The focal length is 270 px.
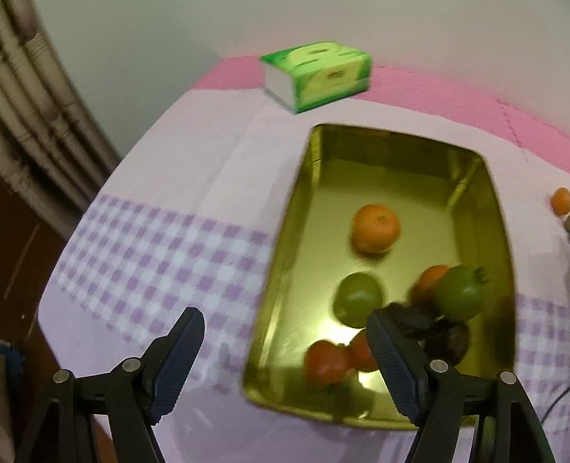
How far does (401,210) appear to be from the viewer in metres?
0.228

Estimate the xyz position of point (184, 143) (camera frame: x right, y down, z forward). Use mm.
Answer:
(-132, -117, 319)

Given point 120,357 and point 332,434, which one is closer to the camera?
point 332,434

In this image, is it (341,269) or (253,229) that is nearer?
(341,269)

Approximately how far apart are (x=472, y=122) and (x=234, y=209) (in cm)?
35.9

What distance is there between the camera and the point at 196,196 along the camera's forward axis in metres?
0.265

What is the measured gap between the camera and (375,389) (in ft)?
0.508

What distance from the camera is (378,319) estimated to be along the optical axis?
0.100 metres

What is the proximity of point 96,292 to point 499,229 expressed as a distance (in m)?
0.378

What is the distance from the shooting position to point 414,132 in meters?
0.290

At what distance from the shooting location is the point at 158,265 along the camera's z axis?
227mm

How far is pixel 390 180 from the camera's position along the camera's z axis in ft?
0.811

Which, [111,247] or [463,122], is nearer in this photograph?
[111,247]

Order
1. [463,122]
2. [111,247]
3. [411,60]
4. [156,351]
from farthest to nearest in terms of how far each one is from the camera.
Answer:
[411,60] → [463,122] → [111,247] → [156,351]

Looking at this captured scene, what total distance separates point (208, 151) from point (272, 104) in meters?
0.120

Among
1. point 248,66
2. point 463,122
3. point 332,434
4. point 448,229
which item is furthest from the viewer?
point 248,66

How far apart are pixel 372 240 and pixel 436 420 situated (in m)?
0.154

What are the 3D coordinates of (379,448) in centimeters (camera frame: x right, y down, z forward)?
(6.7, 15.1, 13.0)

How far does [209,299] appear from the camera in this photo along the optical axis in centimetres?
20.4

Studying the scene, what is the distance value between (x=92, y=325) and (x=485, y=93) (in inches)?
26.88

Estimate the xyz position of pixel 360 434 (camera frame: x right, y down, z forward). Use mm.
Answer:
(53, 140, 139)

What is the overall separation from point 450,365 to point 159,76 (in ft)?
2.532

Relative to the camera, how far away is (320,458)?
132mm
